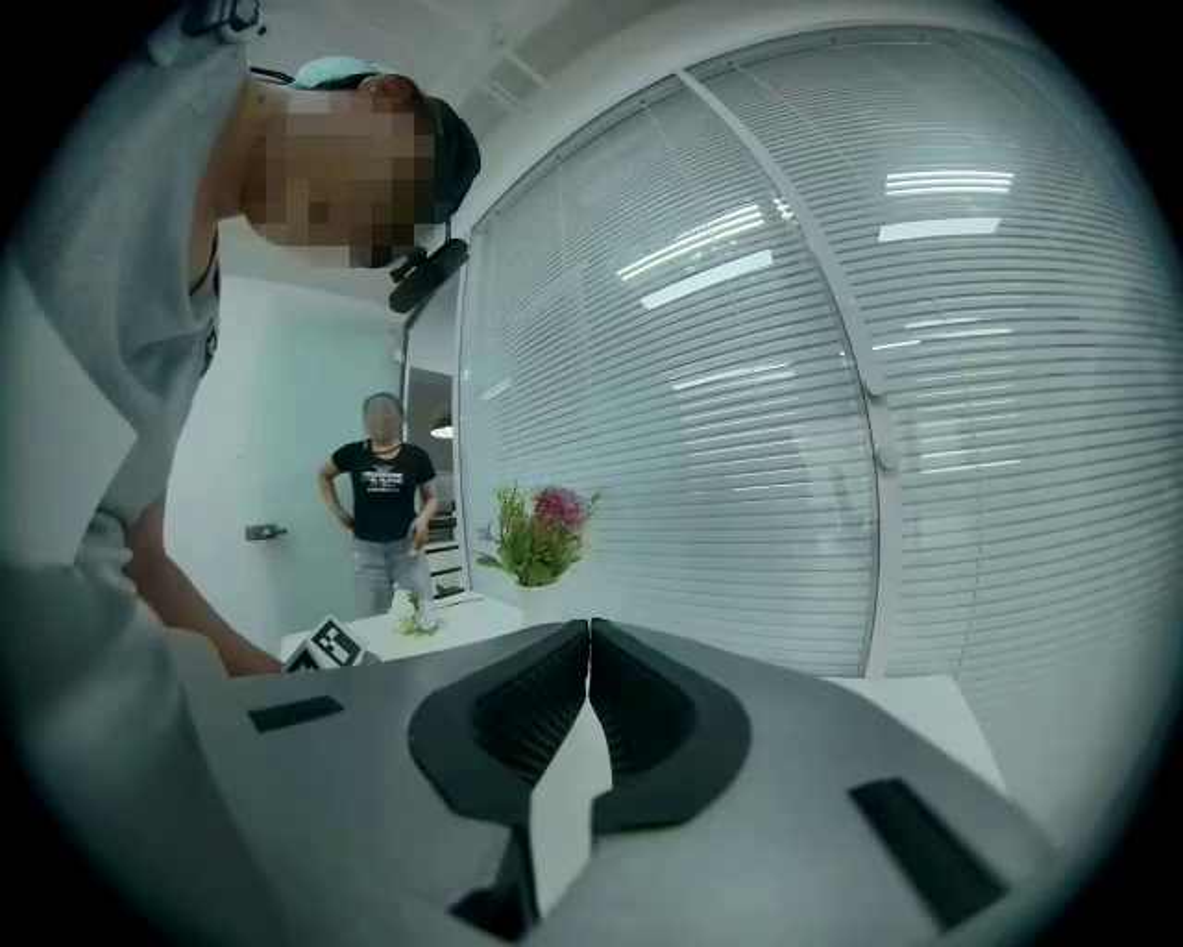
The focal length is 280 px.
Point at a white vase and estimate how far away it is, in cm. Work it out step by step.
Location: (544, 603)
Edge pixels: (519, 607), (565, 599)
Size in the image = sqrt((565 - 519)^2 + (607 - 599)^2) = 47 px
Physical size ≈ 6.0 cm
Depth = focal length * physical size / size in the image = 280 * 6.0 / 47 = 35.7 cm
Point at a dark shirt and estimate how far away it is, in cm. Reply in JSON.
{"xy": [383, 489], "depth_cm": 106.8}
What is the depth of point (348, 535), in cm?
128.3
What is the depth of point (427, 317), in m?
1.575
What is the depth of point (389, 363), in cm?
154.1
